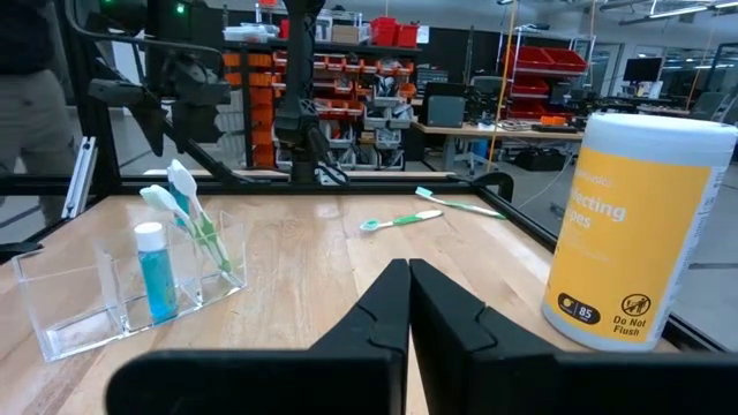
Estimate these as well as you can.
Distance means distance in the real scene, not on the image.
The distance from pixel column 171, row 51 to pixel column 355, row 266 is 35.9 centimetres.
Comparing pixel column 355, row 266 and pixel column 441, row 122, the smaller distance from the camera belongs to pixel column 355, row 266.
The camera is separated from pixel column 52, row 364 by 30.1 centimetres.
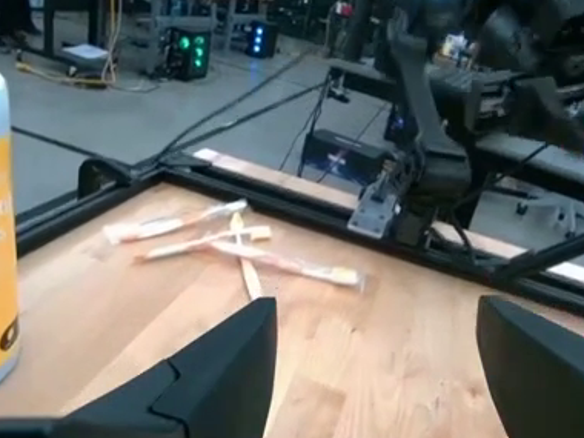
The distance from pixel column 152, row 53 to pixel column 352, row 162 is 241.5 centimetres.
Comparing pixel column 524, row 403 and pixel column 160, row 34, the smaller distance from the camera belongs to pixel column 524, row 403.
The camera is separated from pixel column 478, row 102 by 44.3 centimetres.
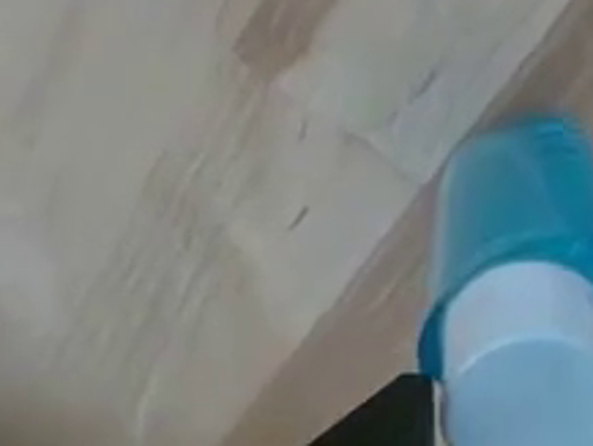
The distance from pixel column 531, row 291 to pixel column 170, row 162 is 11.0 centimetres.
Comparing pixel column 452, row 269 and pixel column 170, row 162, the smaller distance from the camera belongs to pixel column 452, row 269.
The camera is separated from pixel column 50, row 406 by 23.4 centimetres.
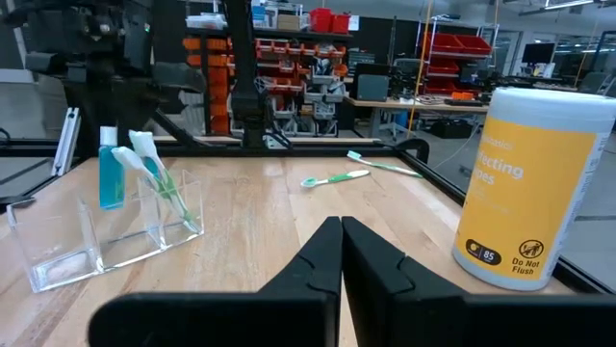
The distance from pixel column 62, row 281 to pixel column 120, row 55 is 24.3 centimetres.
Comparing pixel column 180, row 29 and pixel column 207, row 28, the smaller distance from the camera belongs to pixel column 207, row 28.
The camera is separated from pixel column 120, row 55 by 30.9 centimetres.
